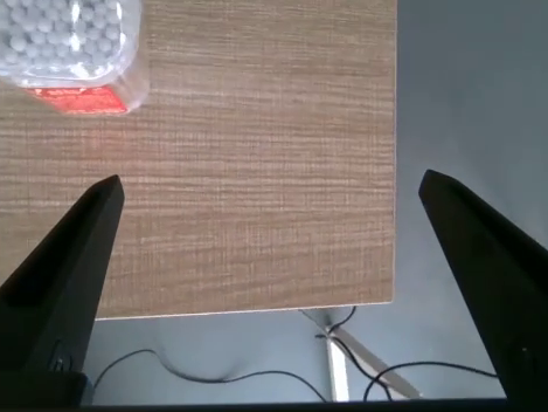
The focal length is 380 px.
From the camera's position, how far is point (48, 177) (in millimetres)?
204

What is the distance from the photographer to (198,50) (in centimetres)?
22.7

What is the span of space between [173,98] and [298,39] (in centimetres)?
9.0

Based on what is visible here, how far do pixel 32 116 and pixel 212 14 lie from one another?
121 millimetres

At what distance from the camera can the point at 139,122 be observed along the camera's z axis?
21.8 cm

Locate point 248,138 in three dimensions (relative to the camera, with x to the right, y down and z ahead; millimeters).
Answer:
(-16, -42, 238)

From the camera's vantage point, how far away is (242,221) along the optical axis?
0.239 metres

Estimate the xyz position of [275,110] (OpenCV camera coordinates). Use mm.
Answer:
(0, -61, 243)

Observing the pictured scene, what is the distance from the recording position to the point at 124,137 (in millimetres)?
216

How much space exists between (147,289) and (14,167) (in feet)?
0.340

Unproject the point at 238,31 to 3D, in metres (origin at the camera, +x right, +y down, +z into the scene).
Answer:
(-0.022, -0.108, 0.233)

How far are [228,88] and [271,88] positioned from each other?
28 millimetres

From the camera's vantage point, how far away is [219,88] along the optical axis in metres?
0.231

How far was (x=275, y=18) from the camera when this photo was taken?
9.49 inches

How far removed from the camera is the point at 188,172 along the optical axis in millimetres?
228

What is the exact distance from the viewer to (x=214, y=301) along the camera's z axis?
240mm

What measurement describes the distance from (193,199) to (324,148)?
0.304 feet

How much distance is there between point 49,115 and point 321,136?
0.548ft
